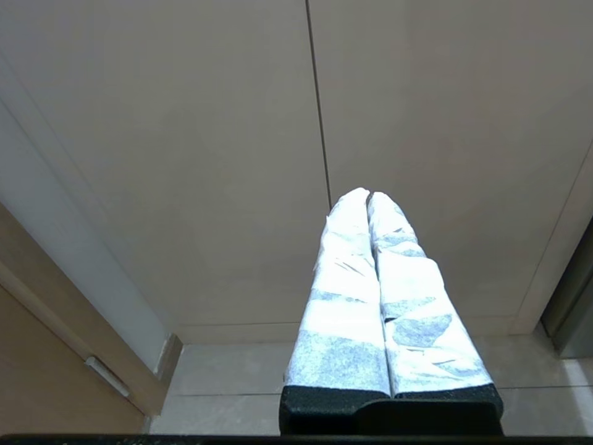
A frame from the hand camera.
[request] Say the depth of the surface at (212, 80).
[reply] Close to 61.7 cm.
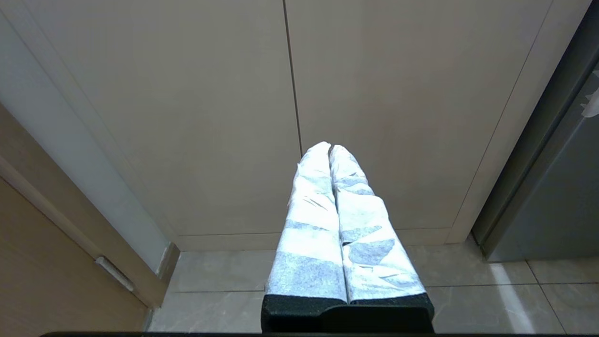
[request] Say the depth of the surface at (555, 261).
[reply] Close to 97.8 cm.
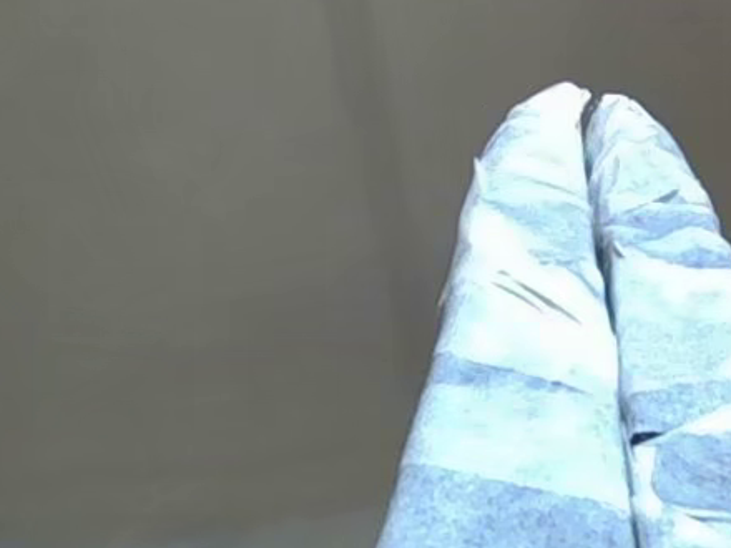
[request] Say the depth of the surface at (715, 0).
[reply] Close to 64.2 cm.
